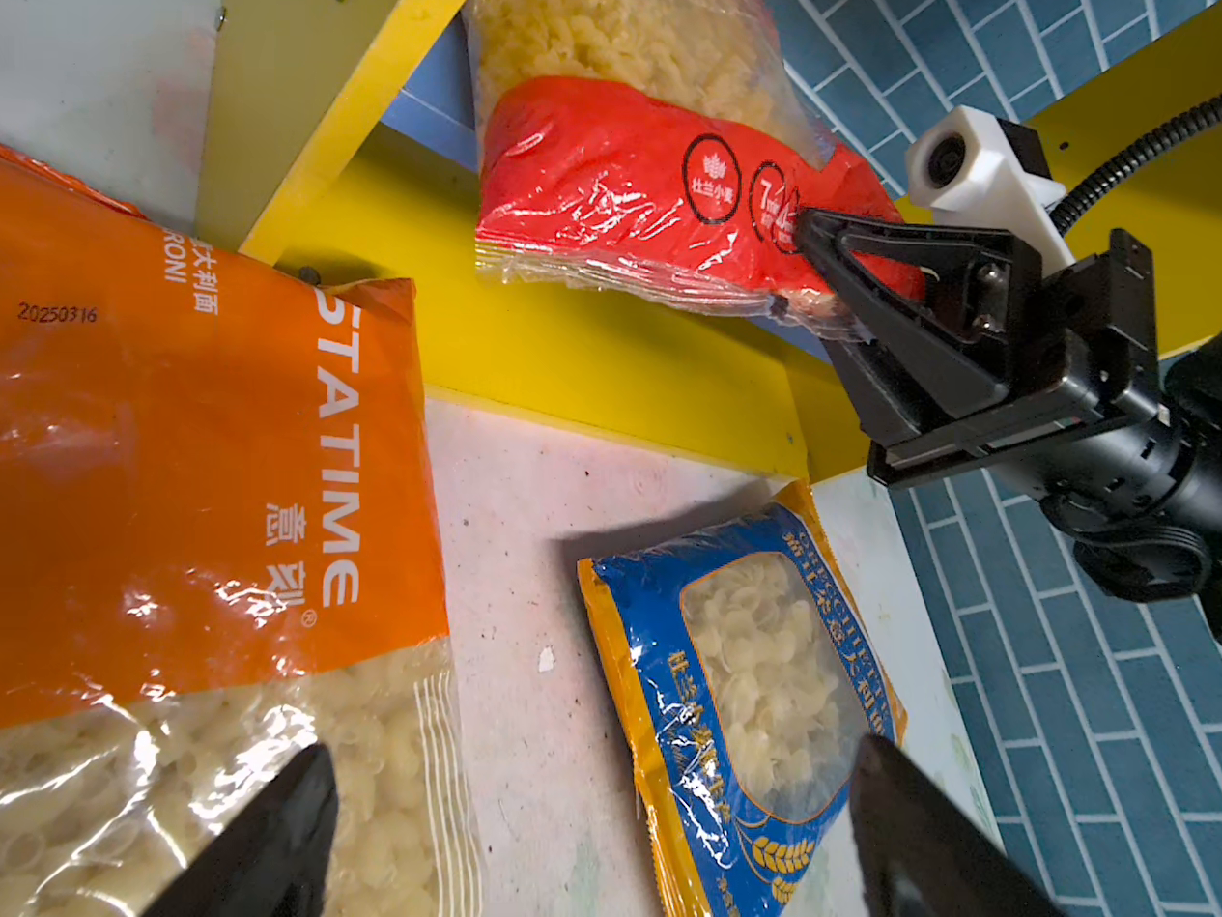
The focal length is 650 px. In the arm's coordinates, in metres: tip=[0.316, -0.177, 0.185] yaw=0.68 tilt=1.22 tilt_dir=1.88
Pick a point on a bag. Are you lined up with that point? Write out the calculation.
Bag: at (122, 588)
Going straight down, the gripper lands at: (173, 826)
Error right in the image ≈ -0.044 m
Error up in the image ≈ 0.042 m
Image right, in the arm's axes = (cos(yaw), sin(yaw)) = (cos(0.68), sin(0.68)) = (0.778, 0.629)
Image up, in the arm's axes = (-sin(yaw), cos(yaw)) = (-0.629, 0.778)
Move = error right × image right + error up × image up = -0.044 × (0.778, 0.629) + 0.042 × (-0.629, 0.778) = (-0.061, 0.005) m
Target = tip + move = (0.316, -0.177) + (-0.061, 0.005) = (0.255, -0.172) m
Length of the move = √((-0.061)² + 0.005²) = 0.061 m
Lined up (within 0.02 m)? 0.061 ≥ 0.02, so no
